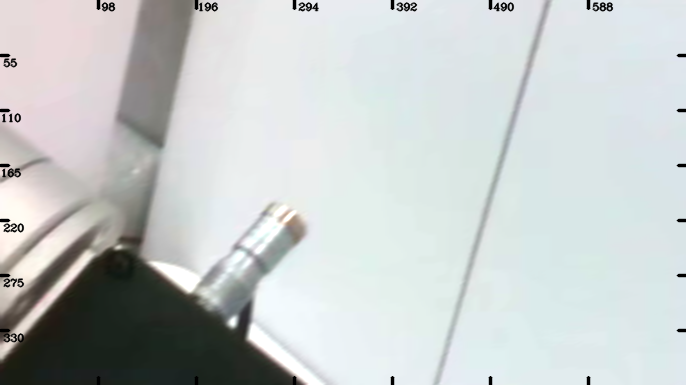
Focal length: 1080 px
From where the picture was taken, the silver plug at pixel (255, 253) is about 0.180 m away.
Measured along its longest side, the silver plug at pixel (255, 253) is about 0.022 m.
